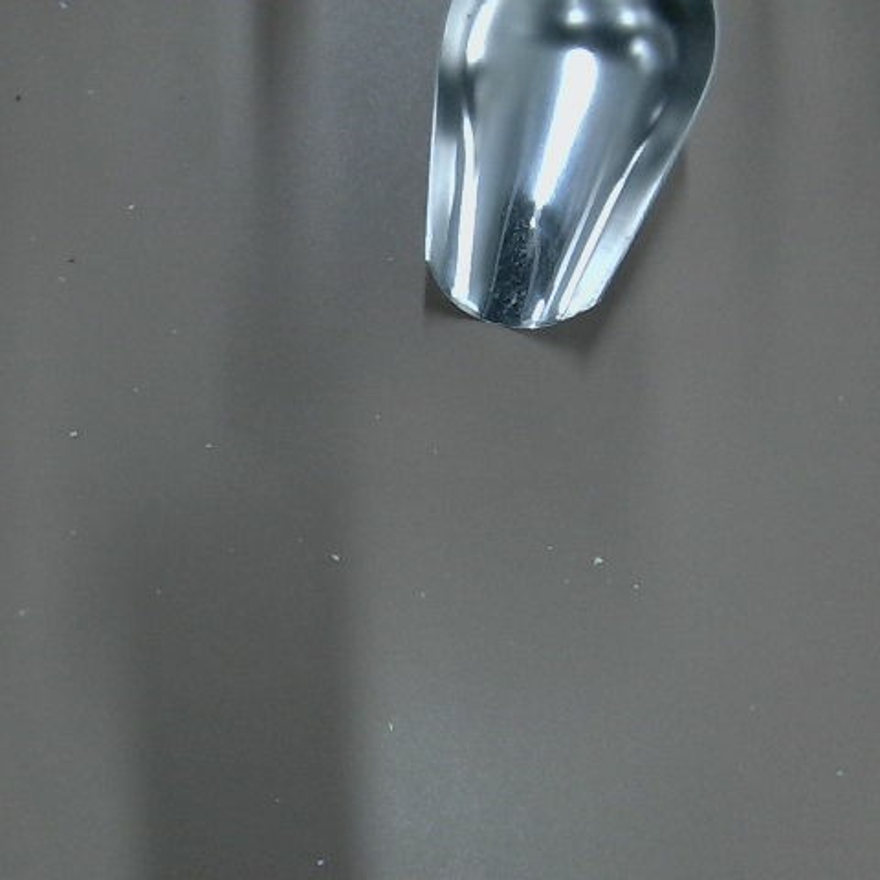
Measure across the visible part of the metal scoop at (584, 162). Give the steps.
Real size ≈ 8.9 cm
Edges: (429, 153), (671, 168)
Size in pixels = √((671 - 429)² + (168 - 153)²) = 242 px
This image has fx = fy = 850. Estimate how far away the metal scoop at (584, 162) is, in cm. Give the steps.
Depth = focal length × real size / size in pixels = 850 × 8.9 / 242 = 31.3 cm
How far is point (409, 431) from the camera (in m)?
0.341
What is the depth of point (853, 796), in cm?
32.6
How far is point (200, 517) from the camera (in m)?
0.345
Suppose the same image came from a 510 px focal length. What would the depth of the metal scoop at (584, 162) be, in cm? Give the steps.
Depth = focal length × real size / size in pixels = 510 × 8.9 / 242 = 18.8 cm
